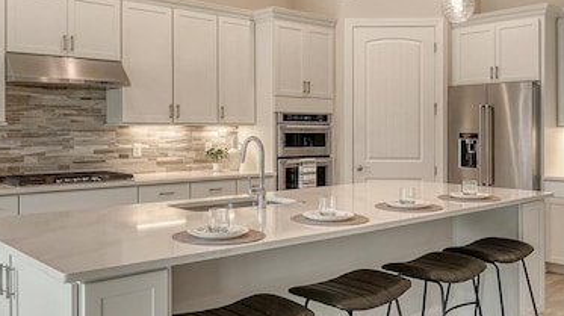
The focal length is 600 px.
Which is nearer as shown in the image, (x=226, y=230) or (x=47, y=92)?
(x=226, y=230)

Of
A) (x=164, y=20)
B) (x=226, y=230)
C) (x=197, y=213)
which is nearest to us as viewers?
(x=226, y=230)

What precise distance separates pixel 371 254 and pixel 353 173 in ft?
8.28

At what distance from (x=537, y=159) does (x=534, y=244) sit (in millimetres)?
1663

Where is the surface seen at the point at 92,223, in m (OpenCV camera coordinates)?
(-0.80, 0.27, 2.59)

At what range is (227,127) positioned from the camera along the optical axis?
18.9ft

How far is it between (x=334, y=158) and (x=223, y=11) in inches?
69.0

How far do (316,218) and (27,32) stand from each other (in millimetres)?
2754

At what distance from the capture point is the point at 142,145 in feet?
17.1

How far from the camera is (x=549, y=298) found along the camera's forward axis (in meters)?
4.48

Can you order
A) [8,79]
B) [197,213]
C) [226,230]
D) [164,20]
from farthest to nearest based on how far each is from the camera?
[164,20] → [8,79] → [197,213] → [226,230]

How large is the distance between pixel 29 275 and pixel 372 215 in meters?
1.49

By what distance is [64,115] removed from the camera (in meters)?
4.74

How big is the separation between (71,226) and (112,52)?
7.97ft

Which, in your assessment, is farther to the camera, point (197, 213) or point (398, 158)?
point (398, 158)

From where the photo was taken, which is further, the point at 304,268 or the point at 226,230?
the point at 304,268

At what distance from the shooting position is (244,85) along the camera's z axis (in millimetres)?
5506

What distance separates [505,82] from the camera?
211 inches

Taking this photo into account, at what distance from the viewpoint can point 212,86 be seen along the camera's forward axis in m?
5.27

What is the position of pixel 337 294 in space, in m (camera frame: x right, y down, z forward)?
(0.24, 0.57, 2.55)

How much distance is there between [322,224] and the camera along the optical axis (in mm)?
2566

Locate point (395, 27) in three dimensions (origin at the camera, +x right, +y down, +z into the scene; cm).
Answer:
(109, -125, 567)

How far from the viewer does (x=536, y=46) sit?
5.14m
